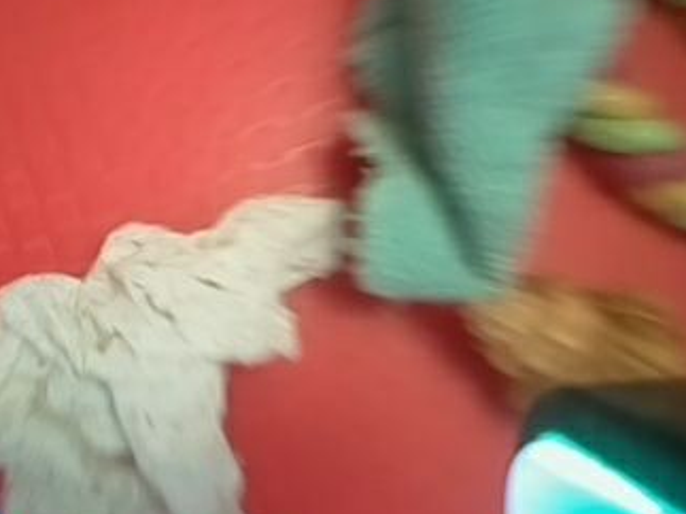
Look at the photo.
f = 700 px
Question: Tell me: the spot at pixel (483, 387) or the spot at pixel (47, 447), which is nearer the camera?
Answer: spot at pixel (47, 447)

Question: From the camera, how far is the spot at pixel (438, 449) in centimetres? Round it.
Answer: 16

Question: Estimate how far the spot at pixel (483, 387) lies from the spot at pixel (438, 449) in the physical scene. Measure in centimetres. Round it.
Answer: 2

